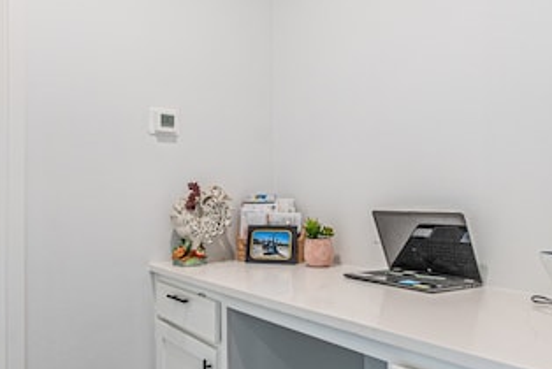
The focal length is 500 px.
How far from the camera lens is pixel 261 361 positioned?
5.47 ft

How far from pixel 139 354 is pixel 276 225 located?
0.79 meters

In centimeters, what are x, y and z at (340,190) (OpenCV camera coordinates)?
(26, 3, 216)

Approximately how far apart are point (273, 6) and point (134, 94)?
90cm

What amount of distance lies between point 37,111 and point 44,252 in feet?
1.73

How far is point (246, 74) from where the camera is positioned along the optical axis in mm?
2419

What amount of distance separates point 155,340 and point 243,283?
2.10ft

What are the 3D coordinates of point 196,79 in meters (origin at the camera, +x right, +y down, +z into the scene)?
(-0.37, -0.46, 2.24)

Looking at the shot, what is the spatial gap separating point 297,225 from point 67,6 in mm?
1296

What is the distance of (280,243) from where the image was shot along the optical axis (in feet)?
7.14

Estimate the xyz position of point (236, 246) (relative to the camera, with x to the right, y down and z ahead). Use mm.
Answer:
(-194, 292, 2309)

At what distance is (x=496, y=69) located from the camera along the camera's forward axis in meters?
1.65

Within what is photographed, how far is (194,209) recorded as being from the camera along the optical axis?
2.08 metres

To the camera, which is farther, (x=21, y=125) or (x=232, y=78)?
(x=232, y=78)

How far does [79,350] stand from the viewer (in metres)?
1.87

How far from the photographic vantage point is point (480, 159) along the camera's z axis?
168 cm

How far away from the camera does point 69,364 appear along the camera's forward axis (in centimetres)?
185

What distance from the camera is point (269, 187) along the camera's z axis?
248 cm

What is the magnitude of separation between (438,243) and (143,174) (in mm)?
1167

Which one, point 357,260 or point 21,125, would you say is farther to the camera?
point 357,260

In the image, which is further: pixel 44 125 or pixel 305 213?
pixel 305 213
